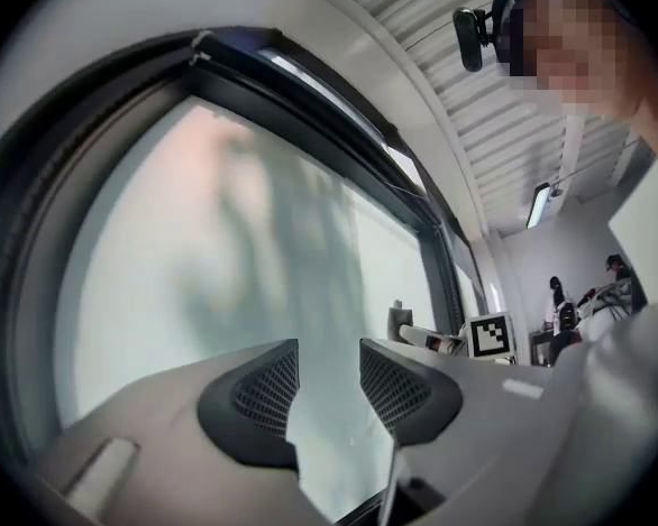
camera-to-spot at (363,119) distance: 84.9 centimeters
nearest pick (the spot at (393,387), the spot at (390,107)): the spot at (393,387)
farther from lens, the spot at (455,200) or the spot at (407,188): the spot at (455,200)
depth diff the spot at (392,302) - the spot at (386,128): -59.1 centimeters
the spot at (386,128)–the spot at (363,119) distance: 24.1 centimeters
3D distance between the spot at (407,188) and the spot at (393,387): 48.8 centimeters
